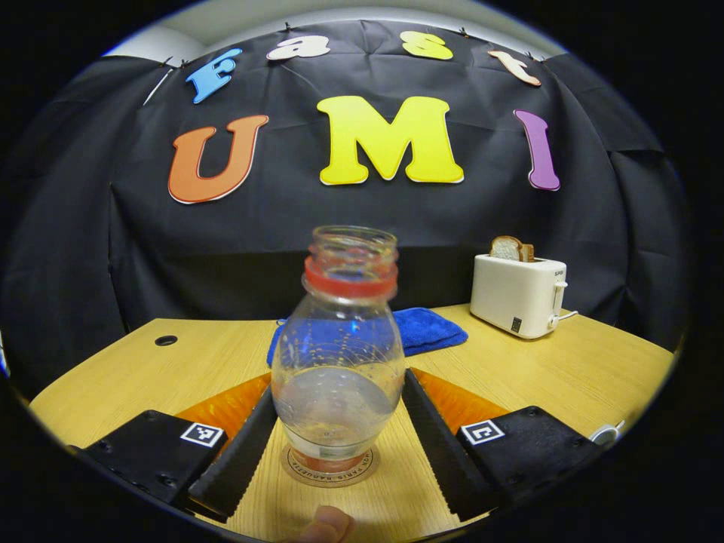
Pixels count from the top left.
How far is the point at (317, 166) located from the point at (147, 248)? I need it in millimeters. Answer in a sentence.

The straight-line distance between the point at (317, 166) and the point at (147, 248) is 511mm.

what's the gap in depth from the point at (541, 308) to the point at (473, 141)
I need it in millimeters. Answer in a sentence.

The depth gap between the point at (541, 308) and the farther point at (473, 141) is 164mm.

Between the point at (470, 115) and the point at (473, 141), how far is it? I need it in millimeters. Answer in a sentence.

The distance of the point at (473, 141) from the point at (470, 115) is about 106mm.

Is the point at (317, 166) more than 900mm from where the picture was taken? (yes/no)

no

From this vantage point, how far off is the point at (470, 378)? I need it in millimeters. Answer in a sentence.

The camera's distance to the point at (470, 378) comes out to 272mm.

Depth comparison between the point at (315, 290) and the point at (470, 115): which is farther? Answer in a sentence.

Ranking the point at (315, 290) and the point at (470, 115) by depth, the farther comes out as the point at (470, 115).

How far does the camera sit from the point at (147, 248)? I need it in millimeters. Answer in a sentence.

Judging by eye, the point at (147, 248) is 452mm from the camera.

